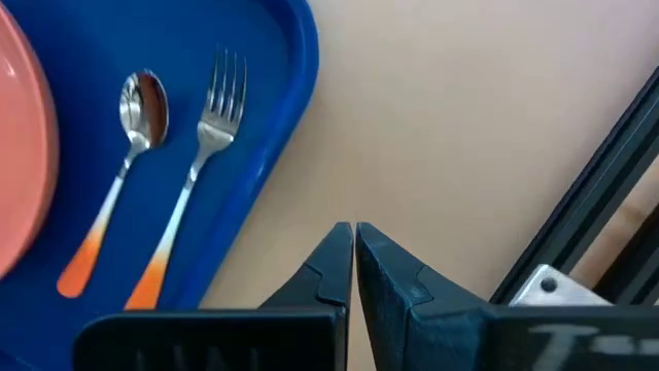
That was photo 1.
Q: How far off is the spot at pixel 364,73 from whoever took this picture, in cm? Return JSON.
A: {"value_cm": 25.4}
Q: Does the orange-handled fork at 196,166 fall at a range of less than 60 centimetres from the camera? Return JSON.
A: {"value": true}
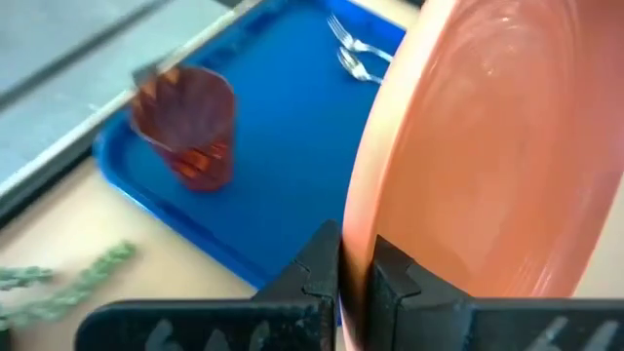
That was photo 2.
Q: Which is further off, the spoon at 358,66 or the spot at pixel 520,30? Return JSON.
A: {"value": "spoon at 358,66"}
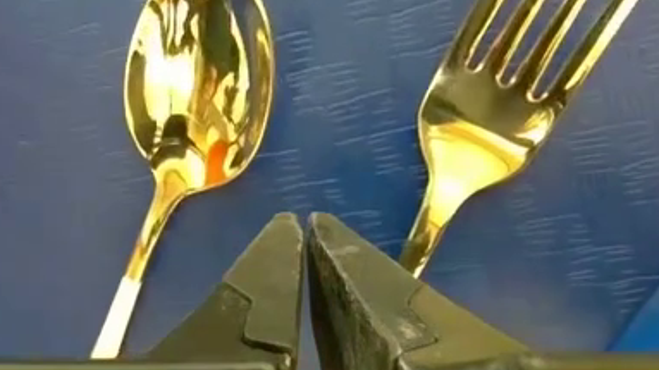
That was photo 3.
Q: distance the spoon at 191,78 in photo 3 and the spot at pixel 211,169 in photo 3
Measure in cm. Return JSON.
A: {"value_cm": 2.2}
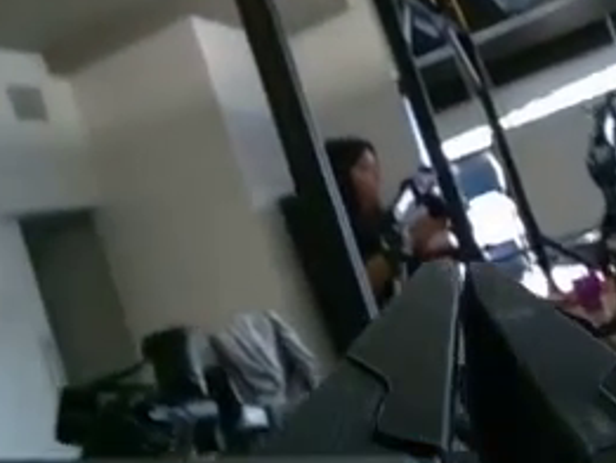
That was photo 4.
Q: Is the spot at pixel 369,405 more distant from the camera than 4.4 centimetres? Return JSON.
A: {"value": true}
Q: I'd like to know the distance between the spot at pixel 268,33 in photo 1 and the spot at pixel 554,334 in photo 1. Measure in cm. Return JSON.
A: {"value_cm": 25.6}
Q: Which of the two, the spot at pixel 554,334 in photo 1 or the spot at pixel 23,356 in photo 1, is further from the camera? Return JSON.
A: {"value": "spot at pixel 23,356 in photo 1"}
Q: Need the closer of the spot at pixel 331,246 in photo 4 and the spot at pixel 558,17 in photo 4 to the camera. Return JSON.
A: {"value": "spot at pixel 331,246 in photo 4"}
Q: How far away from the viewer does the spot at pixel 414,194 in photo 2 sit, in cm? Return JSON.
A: {"value_cm": 11.9}
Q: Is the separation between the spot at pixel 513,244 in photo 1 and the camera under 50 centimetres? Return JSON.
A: {"value": true}
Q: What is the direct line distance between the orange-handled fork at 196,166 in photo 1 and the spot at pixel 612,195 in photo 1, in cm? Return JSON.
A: {"value_cm": 32.5}
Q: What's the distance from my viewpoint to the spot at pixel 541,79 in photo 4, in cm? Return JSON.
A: {"value_cm": 402.9}
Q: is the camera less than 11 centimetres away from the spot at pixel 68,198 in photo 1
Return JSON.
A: {"value": false}
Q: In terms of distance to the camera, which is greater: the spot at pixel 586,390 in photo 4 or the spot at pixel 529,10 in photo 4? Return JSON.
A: {"value": "spot at pixel 529,10 in photo 4"}
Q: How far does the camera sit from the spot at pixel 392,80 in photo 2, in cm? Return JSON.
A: {"value_cm": 7.9}
